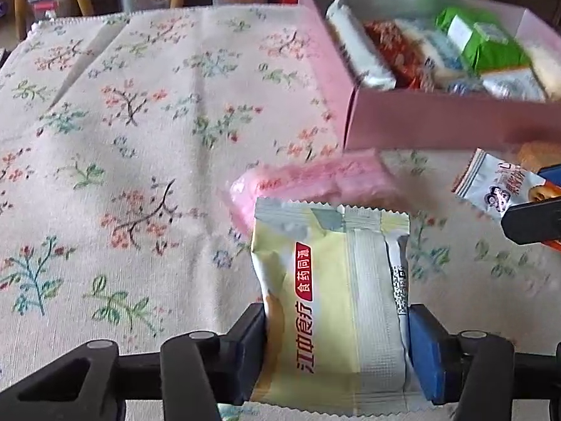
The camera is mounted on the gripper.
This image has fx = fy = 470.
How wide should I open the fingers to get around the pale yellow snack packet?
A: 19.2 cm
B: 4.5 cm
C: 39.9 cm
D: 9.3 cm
B
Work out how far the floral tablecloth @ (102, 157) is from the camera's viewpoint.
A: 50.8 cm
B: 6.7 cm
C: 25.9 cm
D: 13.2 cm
C
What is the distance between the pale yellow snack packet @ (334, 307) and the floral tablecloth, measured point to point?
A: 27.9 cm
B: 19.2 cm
B
